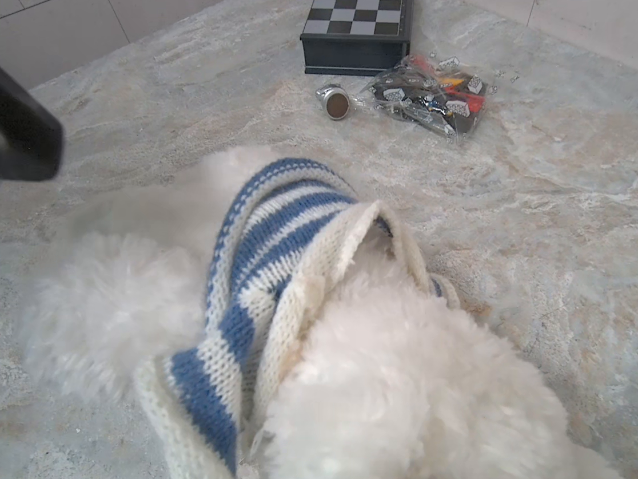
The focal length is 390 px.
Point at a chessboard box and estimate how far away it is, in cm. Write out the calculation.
Location: (351, 51)
Endpoints: (311, 8), (412, 11)
Apparent size = sqrt((412 - 311)^2 + (11 - 8)^2) = 101 px
Actual size: about 12.4 cm
Depth = focal length * actual size / apparent size = 390 * 12.4 / 101 = 47.9 cm
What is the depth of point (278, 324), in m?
0.114
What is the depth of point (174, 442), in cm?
10.2
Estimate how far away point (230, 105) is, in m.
0.441
